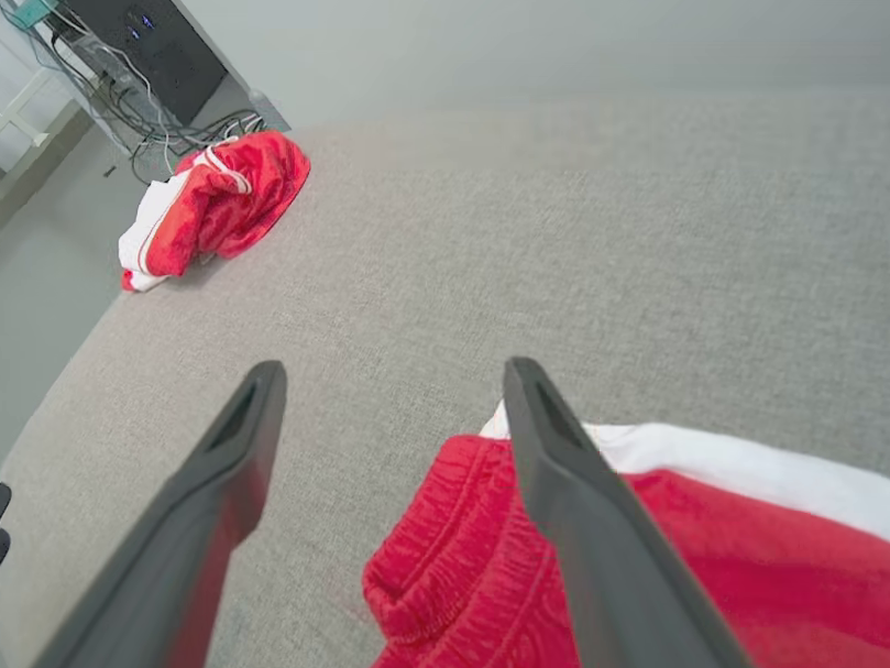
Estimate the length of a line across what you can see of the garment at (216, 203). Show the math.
Physical span ≈ 18.3 cm
Edge pixels: (119, 241), (309, 169)
Apparent span = √((309 - 119)² + (241 - 169)²) = 203 px
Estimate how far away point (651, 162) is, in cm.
28.6
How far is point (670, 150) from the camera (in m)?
0.285
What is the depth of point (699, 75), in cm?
55.5
